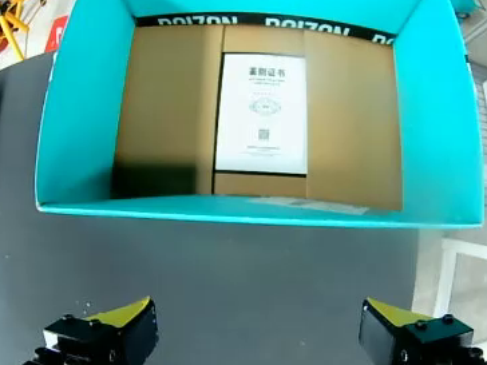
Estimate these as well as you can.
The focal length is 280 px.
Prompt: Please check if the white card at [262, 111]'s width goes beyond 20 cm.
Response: No

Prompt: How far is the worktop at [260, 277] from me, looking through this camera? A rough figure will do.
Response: Roughly 35 cm.

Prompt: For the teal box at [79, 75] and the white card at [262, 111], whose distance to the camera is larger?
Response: The white card, I'd say.

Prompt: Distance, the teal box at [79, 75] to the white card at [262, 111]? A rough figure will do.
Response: Around 23 cm, point to point.

